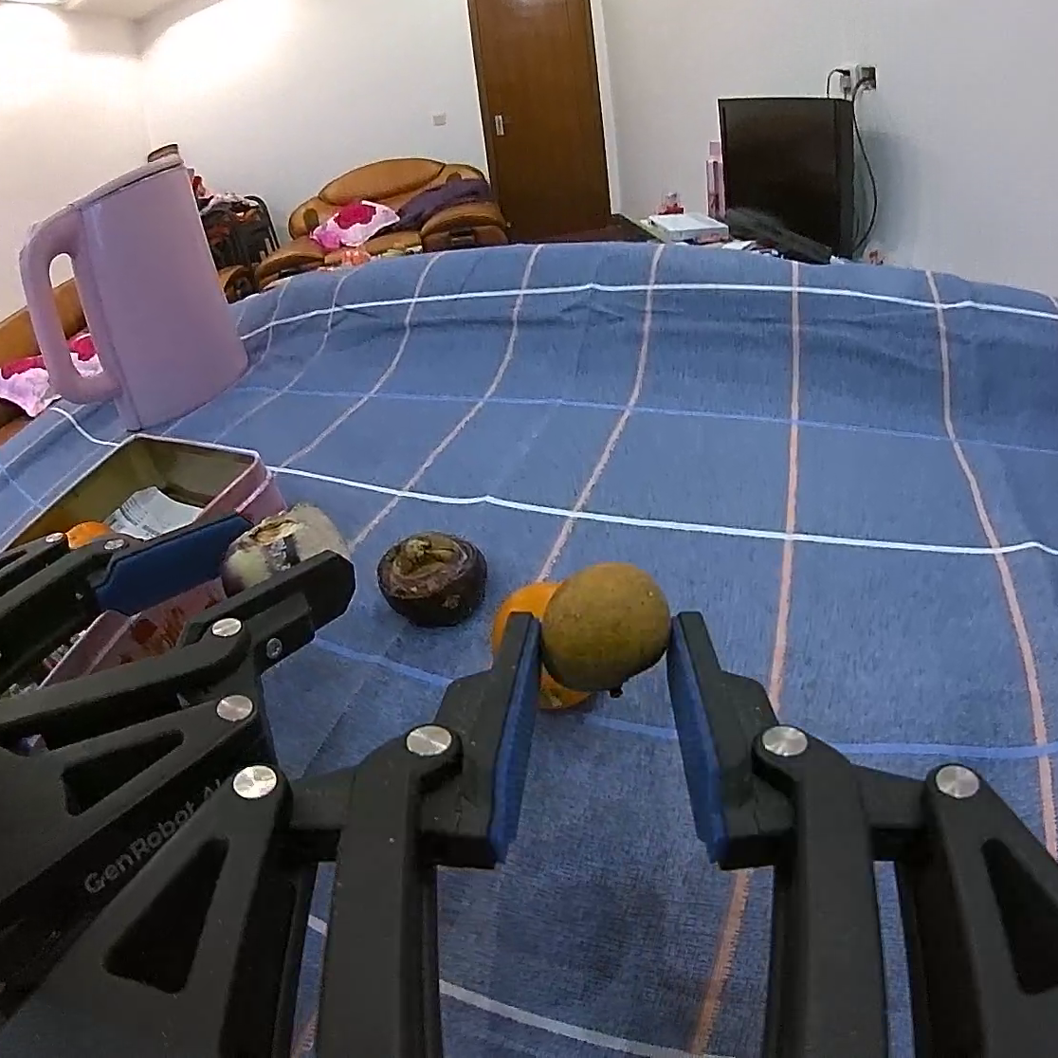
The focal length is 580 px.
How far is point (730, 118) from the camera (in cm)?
169.8
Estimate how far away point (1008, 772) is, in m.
0.12
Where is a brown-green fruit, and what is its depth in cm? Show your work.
Location: (605, 628)
Endpoints: (541, 628), (669, 628)
Apparent size = 669 - 541 = 128 px
Actual size ≈ 2.5 cm
Distance = focal length · actual size / apparent size = 580 · 2.5 / 128 = 11.3 cm
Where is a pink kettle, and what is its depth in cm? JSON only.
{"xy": [136, 246], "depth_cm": 32.6}
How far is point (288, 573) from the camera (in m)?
0.13
